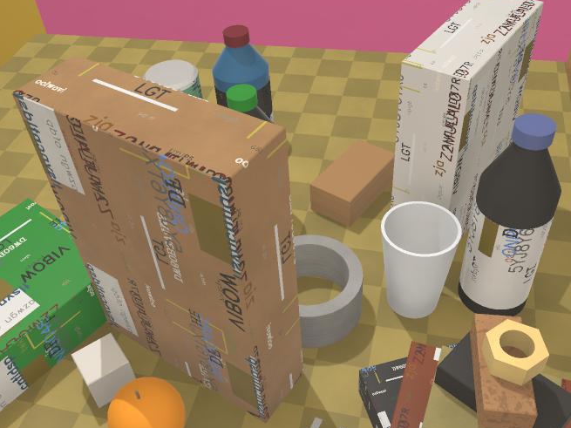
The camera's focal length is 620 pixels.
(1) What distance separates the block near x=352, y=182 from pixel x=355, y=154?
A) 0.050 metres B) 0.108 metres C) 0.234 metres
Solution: A)
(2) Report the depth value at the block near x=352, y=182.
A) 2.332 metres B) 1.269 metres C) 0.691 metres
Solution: C)
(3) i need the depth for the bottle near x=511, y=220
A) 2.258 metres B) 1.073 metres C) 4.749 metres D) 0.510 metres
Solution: D)
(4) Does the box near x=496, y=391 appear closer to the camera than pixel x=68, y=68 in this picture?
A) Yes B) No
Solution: A)
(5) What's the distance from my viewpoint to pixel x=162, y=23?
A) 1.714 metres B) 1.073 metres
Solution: B)
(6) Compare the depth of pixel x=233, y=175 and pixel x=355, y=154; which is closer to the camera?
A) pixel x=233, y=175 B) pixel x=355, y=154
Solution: A)
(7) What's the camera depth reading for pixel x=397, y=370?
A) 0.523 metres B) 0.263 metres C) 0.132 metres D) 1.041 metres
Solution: A)
